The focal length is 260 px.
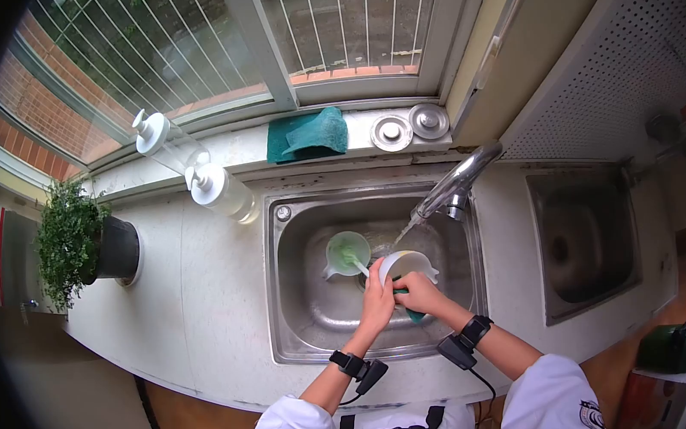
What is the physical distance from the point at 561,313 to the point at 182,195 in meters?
1.080

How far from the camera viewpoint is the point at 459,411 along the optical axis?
41.3 cm

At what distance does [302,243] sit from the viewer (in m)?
0.742

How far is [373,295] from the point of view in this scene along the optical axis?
464 mm

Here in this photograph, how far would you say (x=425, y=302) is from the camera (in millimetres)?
431

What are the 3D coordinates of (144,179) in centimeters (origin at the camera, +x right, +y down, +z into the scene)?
(-57.1, -9.5, 59.1)

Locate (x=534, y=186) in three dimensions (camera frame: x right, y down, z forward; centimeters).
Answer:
(49.5, -7.2, 55.4)

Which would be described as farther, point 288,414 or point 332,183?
point 332,183

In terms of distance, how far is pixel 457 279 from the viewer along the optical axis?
641mm

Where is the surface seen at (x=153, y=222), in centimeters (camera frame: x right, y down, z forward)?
(-60.8, 2.8, 68.0)

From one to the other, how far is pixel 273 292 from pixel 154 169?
0.464m

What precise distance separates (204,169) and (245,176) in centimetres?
15.7

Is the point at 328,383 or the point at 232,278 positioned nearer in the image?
the point at 328,383

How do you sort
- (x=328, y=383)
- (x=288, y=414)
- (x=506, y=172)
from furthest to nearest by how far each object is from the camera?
(x=506, y=172) → (x=328, y=383) → (x=288, y=414)

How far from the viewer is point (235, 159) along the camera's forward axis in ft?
1.802

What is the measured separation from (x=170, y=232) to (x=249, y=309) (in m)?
0.342

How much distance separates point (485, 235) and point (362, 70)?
52.1 centimetres

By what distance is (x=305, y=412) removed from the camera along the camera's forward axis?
0.300 m

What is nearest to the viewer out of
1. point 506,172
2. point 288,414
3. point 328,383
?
point 288,414

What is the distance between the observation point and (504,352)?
1.008 ft

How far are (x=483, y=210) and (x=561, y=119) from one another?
0.284 m

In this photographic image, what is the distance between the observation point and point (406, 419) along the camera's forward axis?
1.236ft

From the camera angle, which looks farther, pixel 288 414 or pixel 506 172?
pixel 506 172
